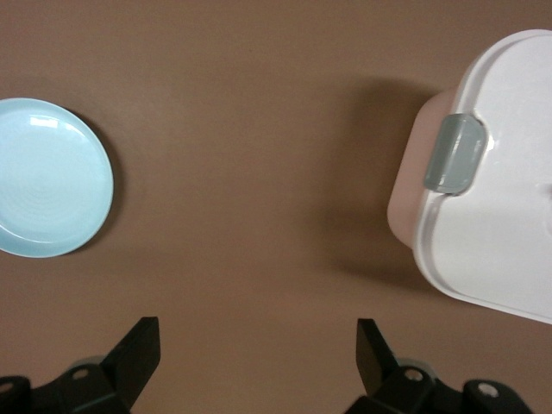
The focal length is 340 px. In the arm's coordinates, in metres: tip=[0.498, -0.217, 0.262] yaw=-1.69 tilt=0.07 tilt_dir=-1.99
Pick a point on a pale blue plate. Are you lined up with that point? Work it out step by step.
Pale blue plate: at (56, 176)
Spot straight below the gripper: (256, 236)
Offset right in the image ≈ -0.239 m
Offset up in the image ≈ 0.082 m
Image right, in the arm's axes = (cos(yaw), sin(yaw)) = (cos(-1.69), sin(-1.69)) = (-0.119, -0.993)
Image up, in the arm's axes = (-sin(yaw), cos(yaw)) = (0.993, -0.119)
Move = offset right × image right + offset up × image up = -0.239 × (-0.119, -0.993) + 0.082 × (0.993, -0.119) = (0.110, 0.228) m
Goal = tip + move = (0.498, -0.217) + (0.110, 0.228) = (0.608, 0.011) m
Length of the move = √(0.110² + 0.228²) = 0.253 m
Lined up (within 0.02 m)? 0.253 ≥ 0.02, so no
